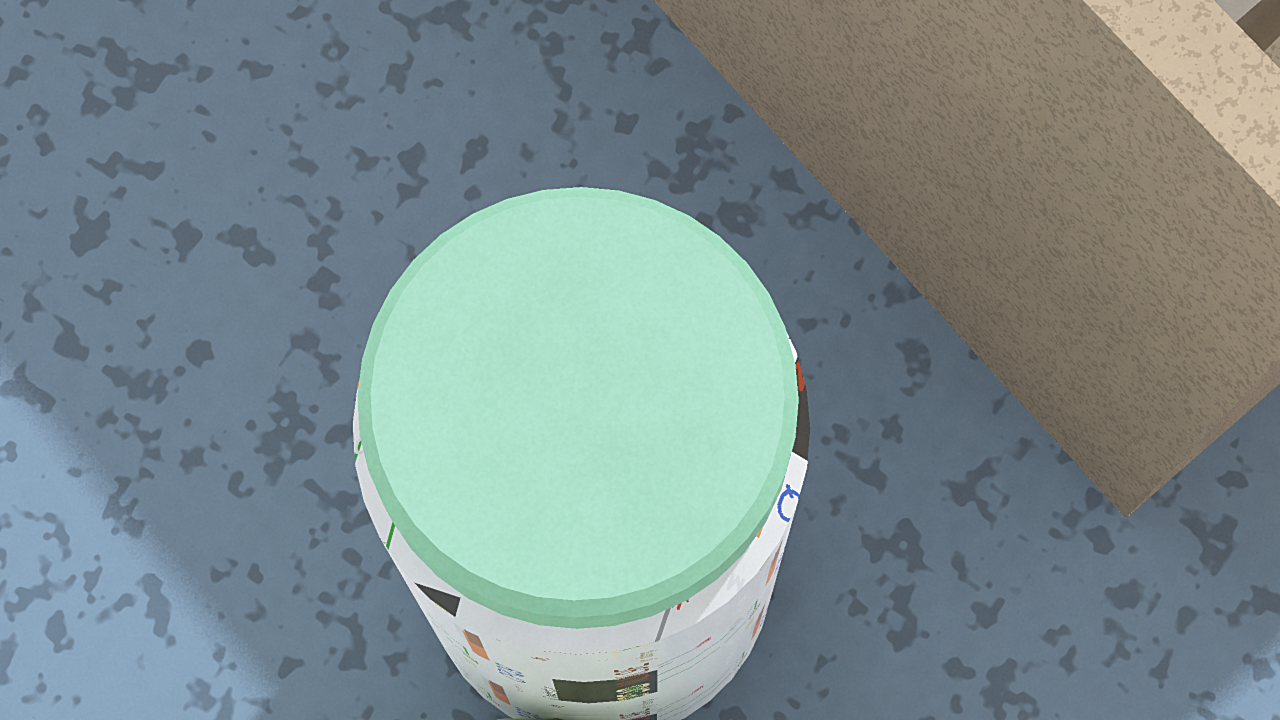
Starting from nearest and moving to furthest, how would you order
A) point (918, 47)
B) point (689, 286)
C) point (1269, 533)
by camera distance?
point (689, 286) → point (918, 47) → point (1269, 533)

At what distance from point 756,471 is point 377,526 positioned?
5.7 cm

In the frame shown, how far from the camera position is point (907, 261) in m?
0.512

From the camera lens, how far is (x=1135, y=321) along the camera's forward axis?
16.73 inches

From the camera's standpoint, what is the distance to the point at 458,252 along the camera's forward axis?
36.6 centimetres

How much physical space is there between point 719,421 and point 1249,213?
0.250 feet

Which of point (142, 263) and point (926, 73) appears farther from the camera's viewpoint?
point (142, 263)

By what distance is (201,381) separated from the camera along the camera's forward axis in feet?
1.693

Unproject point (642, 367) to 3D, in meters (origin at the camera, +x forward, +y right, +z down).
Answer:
(0.362, 0.000, 0.001)

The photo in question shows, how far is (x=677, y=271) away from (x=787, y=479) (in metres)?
0.035

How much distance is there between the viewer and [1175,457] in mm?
457

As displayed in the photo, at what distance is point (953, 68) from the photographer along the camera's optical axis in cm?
41.4

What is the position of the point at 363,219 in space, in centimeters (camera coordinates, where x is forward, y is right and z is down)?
(52.4, -5.4, -2.8)

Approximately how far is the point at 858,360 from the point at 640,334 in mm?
159

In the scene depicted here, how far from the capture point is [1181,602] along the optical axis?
0.505 metres

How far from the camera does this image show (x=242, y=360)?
517 millimetres

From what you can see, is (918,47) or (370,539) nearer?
(918,47)
